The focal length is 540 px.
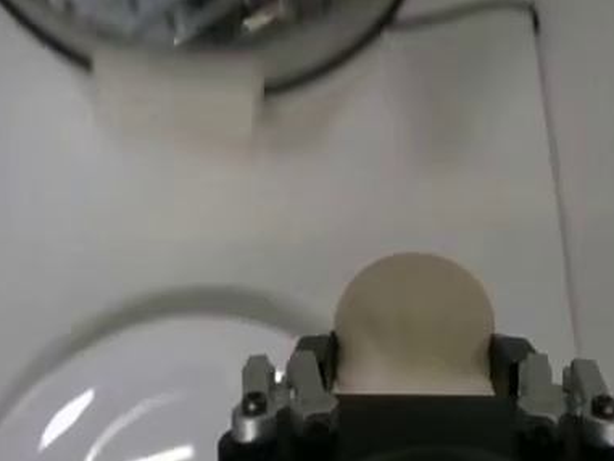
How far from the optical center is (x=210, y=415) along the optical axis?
0.44m

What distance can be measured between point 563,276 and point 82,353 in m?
0.42

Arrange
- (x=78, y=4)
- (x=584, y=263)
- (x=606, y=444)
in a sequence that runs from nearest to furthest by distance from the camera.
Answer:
(x=606, y=444)
(x=78, y=4)
(x=584, y=263)

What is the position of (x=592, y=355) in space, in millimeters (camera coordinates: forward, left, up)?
(464, -265, -117)

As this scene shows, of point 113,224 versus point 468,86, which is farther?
point 468,86

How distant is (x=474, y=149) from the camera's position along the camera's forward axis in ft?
1.67

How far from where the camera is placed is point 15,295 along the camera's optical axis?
45.5 cm

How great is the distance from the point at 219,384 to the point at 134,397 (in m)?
0.06

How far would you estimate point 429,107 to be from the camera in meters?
0.51

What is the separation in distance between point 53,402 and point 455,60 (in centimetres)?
45.8

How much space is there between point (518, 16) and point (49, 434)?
0.57 meters

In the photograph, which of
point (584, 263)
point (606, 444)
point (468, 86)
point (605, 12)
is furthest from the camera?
point (468, 86)

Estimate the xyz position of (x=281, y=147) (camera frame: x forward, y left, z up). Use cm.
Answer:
(49.3, 2.2, 7.5)

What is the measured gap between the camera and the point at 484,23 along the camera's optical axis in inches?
20.96

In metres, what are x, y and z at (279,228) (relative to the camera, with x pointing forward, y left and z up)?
(0.480, 0.022, 0.002)

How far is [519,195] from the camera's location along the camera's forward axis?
504 mm

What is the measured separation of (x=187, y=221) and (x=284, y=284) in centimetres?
9.8

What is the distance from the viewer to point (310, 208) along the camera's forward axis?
19.11 inches

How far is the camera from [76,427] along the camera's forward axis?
1.413 ft

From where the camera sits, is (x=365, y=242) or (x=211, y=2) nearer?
(x=211, y=2)

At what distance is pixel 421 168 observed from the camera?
0.50 meters

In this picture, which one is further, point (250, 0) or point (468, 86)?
point (468, 86)

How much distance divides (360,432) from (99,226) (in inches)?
14.72
